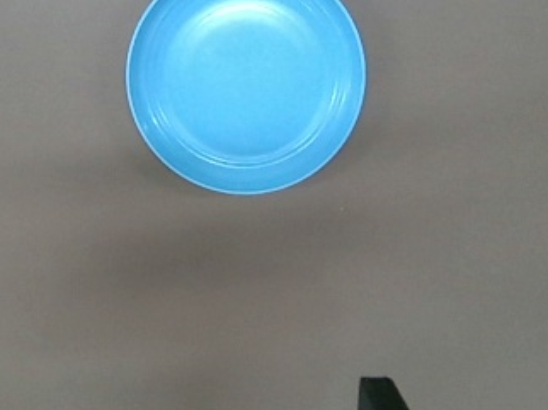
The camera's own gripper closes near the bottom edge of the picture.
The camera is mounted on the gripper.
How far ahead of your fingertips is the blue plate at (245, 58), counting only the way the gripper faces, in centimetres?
40.7 centimetres from the fingertips.
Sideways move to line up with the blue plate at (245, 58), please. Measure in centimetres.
Should be 4.2 centimetres right.
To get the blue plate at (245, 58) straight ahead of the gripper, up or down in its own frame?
Shift up.
